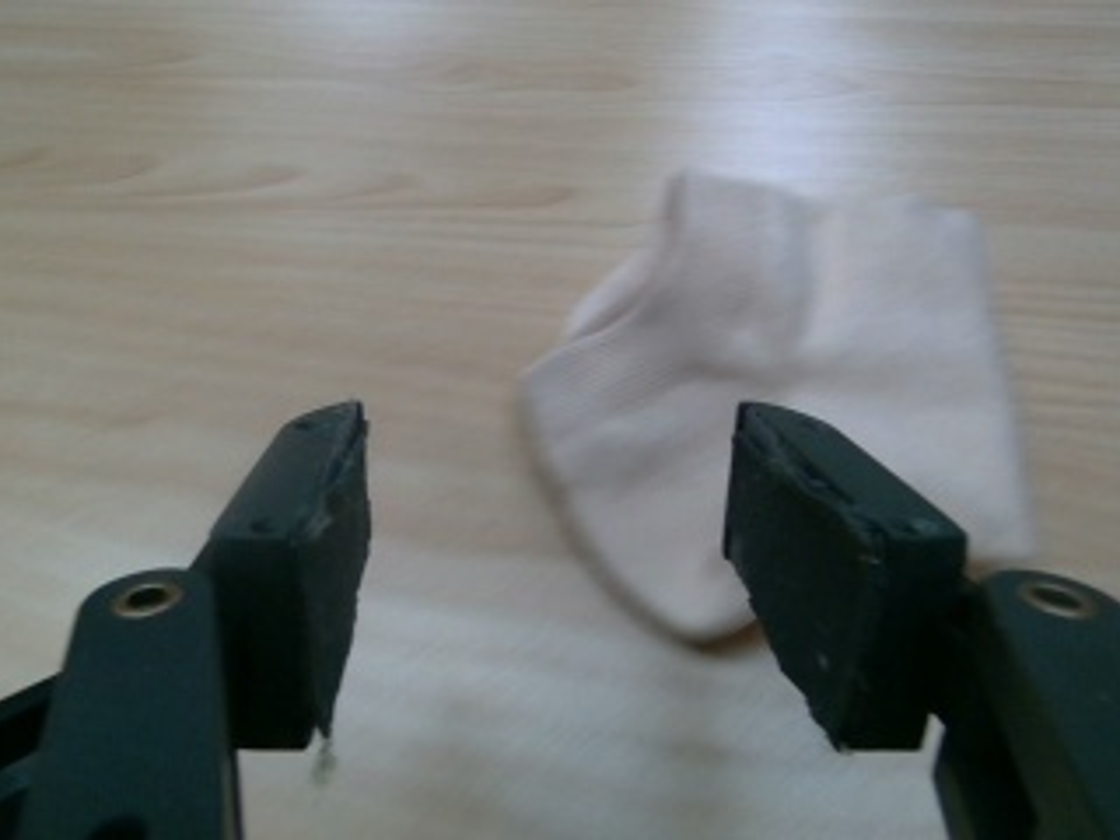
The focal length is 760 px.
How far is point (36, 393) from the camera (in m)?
0.185
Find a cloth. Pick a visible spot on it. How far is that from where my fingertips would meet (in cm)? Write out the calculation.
Where the fingertips would meet: at (548, 463), depth ≈ 11.2 cm
Cloth: at (796, 302), depth ≈ 18.1 cm
Ahead = object depth − fingertip depth = 18.1 − 11.2 = 6.9 cm
Right of the fingertips ≈ 6.4 cm
Down from the fingertips ≈ -3.4 cm
Distance = √(ahead² + right² + down²) = √(6.9² + 6.4² + (-3.4)²) = 10.0 cm
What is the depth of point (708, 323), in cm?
17.9
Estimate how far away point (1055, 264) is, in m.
0.181
